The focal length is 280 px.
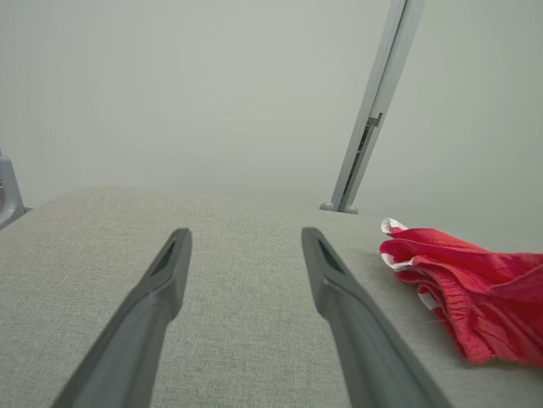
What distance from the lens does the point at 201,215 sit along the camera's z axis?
38.4 cm

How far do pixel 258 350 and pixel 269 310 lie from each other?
4.1cm

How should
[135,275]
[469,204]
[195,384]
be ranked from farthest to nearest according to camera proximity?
[469,204]
[135,275]
[195,384]

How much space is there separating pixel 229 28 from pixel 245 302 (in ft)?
2.082

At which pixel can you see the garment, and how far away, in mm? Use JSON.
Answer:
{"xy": [485, 294], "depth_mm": 229}

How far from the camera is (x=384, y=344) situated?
6.1 cm

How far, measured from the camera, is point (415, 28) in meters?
0.656

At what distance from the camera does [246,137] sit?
74.2 centimetres

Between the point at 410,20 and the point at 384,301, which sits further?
the point at 410,20

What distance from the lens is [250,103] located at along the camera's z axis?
2.322 ft

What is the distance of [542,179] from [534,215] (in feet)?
0.381

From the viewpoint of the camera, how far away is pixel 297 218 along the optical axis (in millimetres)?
422

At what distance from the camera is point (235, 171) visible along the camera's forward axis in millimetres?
779

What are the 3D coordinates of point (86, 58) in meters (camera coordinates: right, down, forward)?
(-0.449, -0.357, 0.642)

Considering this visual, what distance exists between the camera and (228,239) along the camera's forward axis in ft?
1.099

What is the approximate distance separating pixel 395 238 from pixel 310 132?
498mm

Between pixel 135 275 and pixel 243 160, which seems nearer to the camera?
pixel 135 275

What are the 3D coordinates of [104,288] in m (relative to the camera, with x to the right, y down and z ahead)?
(-0.151, 0.076, 0.236)
